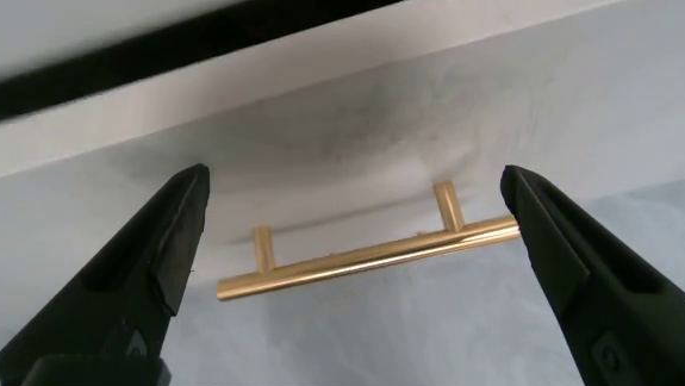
Query: Point 611,302 or the bar at 366,257: which one is farther away from the camera?
Options: point 611,302 | the bar at 366,257
Result: the bar at 366,257
Query: Can you tell how far point 595,235 is from the camera?
Options: 14.1 centimeters | 9.7 centimeters
Result: 9.7 centimeters
Query: Depth difference? point 377,204 vs. point 581,79.
Options: 26.9 centimeters | 6.9 centimeters | 13.7 centimeters | 53.0 centimeters
Result: 6.9 centimeters
Query: How much distance separates the camera from point 315,271?
Options: 39.2 centimeters | 12.0 centimeters | 6.6 centimeters | 21.6 centimeters
Result: 21.6 centimeters
Query: Say the depth of point 372,182.
Options: 20.4 centimeters | 13.9 centimeters
Result: 20.4 centimeters
Query: Between point 377,204 and the bar at 366,257, how far is it?
Options: 1.7 centimeters | 3.3 centimeters | 0.9 centimeters | 6.3 centimeters
Result: 3.3 centimeters
Query: Estimate the camera's range to point 415,173.
Options: 20.5 centimeters | 9.8 centimeters | 4.7 centimeters | 43.0 centimeters
Result: 20.5 centimeters
